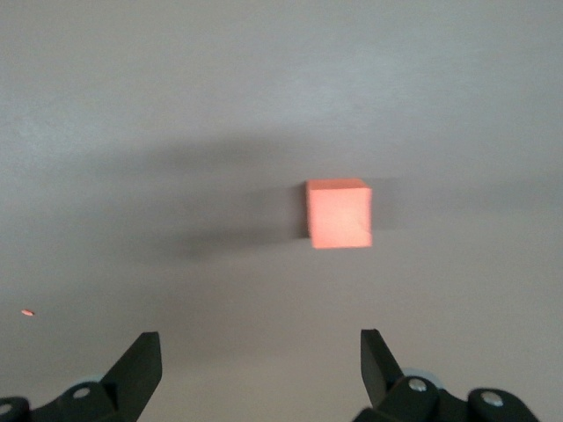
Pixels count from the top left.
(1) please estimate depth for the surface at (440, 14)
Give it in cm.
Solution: In camera coordinates, the surface at (440, 14) has a depth of 35 cm.
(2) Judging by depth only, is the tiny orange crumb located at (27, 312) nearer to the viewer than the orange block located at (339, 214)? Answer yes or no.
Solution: no
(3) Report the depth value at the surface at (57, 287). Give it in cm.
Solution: The estimated depth of the surface at (57, 287) from the camera is 44 cm.
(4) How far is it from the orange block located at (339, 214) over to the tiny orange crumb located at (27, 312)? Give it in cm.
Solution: In the real scene, the orange block located at (339, 214) and the tiny orange crumb located at (27, 312) are separated by 44 cm, point to point.
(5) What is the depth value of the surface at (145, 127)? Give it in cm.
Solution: The camera sees the surface at (145, 127) at a depth of 39 cm.
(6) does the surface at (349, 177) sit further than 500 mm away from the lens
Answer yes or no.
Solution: no
